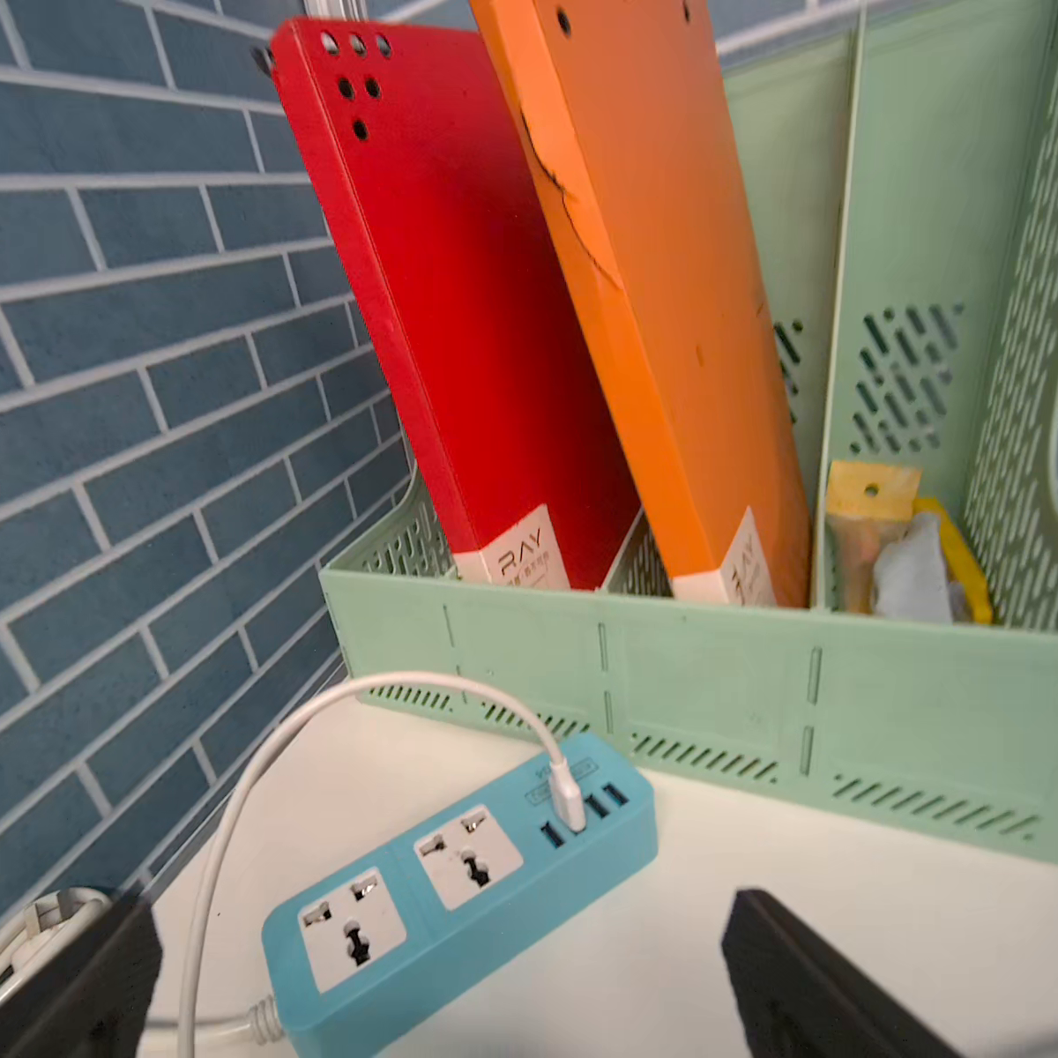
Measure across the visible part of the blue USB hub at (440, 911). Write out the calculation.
True size ≈ 15.5 cm
Edge pixels: (277, 1008), (651, 787)
Size in pixels = sqrt((651 - 277)^2 + (1008 - 787)^2) = 434 px
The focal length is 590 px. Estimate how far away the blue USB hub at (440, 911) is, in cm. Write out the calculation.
Distance = focal length * true size / size in pixels = 590 * 15.5 / 434 = 21.1 cm
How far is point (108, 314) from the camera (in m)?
0.318
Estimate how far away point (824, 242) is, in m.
0.358
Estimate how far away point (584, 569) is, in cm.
35.0
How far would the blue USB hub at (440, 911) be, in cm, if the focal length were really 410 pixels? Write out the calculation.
Distance = focal length * true size / size in pixels = 410 * 15.5 / 434 = 14.6 cm
